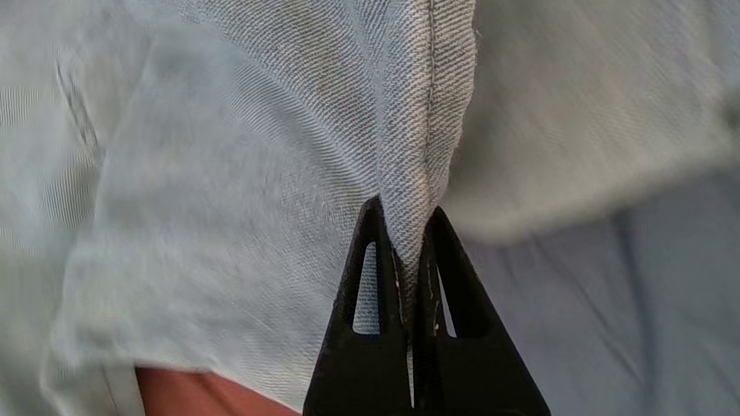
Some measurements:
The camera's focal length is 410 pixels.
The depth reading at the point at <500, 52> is 170 mm.
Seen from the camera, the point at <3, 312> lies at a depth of 251 mm.
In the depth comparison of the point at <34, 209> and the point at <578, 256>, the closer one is the point at <578, 256>.
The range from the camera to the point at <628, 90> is 169 mm.
